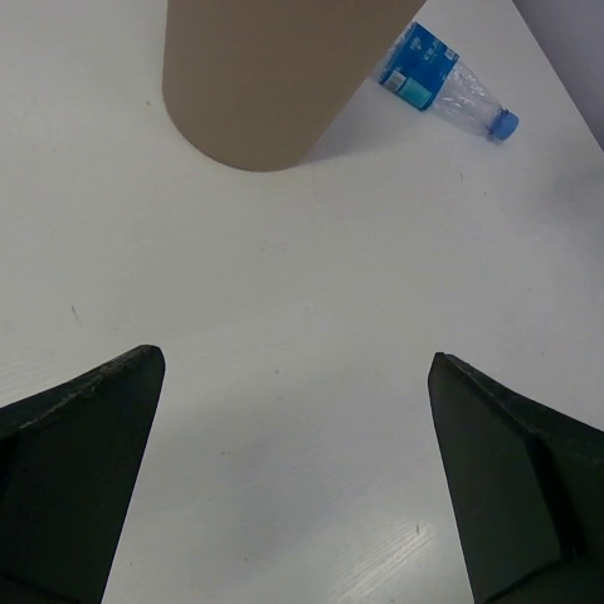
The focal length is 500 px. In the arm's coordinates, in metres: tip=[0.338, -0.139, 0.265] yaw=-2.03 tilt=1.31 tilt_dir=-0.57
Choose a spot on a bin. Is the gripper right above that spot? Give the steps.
Bin: at (269, 76)
Spot straight below the gripper: (177, 452)
Gap right in the picture: about 0.015 m
Gap up in the picture: about 0.241 m
Picture right, in the arm's axes = (cos(yaw), sin(yaw)) = (cos(-2.03), sin(-2.03)) = (-0.443, -0.896)
Picture up, in the arm's axes = (-sin(yaw), cos(yaw)) = (0.896, -0.443)
Move = gap right * picture right + gap up * picture up = 0.015 * (-0.443, -0.896) + 0.241 * (0.896, -0.443) = (0.209, -0.120) m
Goal = tip + move = (0.338, -0.139) + (0.209, -0.120) = (0.547, -0.259) m
Distance to move = sqrt(0.209^2 + (-0.120)^2) = 0.241 m
Lined up (within 0.02 m)? 0.241 >= 0.02, so no
